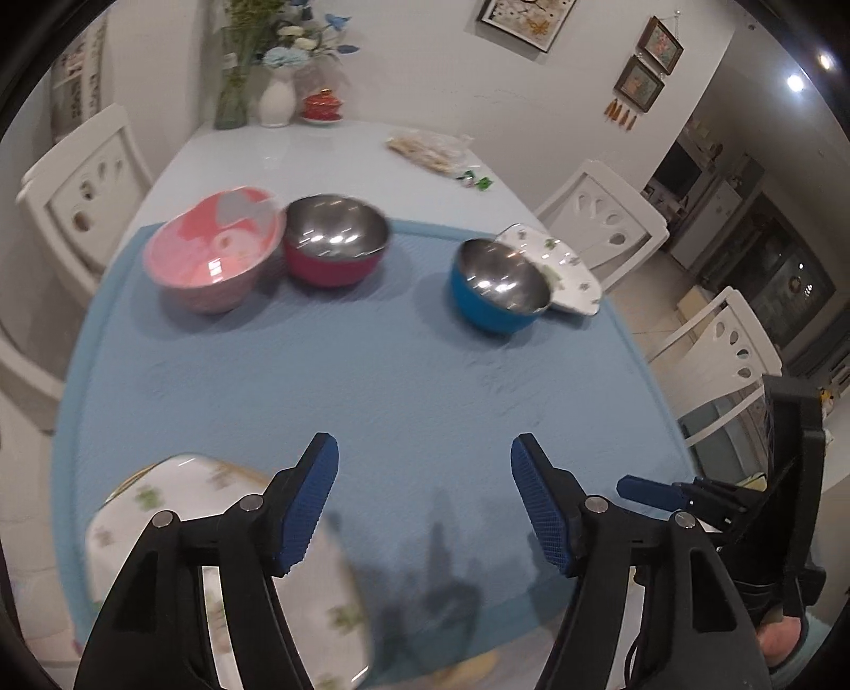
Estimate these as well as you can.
Prompt: Compare the depth of the pink bowl @ (207, 255) and the white plate @ (320, 602); which is closer to the camera? Tell me briefly.
Response: Looks like the white plate.

Prompt: how far the white plate @ (320, 602) from the blue steel bowl @ (500, 291)
Tell me briefly.
Response: About 35.5 cm apart.

Prompt: Determine the physical width of the blue steel bowl @ (500, 291). Tell me briefly.
Response: Looks like 11.0 cm.

Prompt: Please tell me the depth of the vase @ (279, 101) as seen from the camera. Tell me briefly.
Response: Around 53.7 cm.

